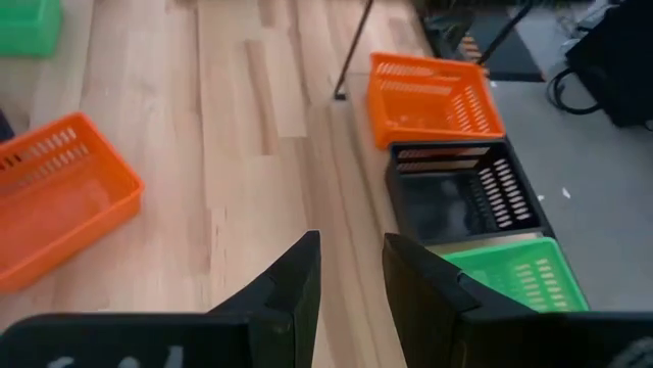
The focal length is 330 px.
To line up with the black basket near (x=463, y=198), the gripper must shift right.
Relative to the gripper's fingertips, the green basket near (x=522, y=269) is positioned 203 millimetres right, 153 millimetres down and 207 millimetres forward.
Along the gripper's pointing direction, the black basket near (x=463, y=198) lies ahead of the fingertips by 283 millimetres.
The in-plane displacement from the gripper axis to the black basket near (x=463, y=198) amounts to 160 millimetres right and 103 millimetres down.
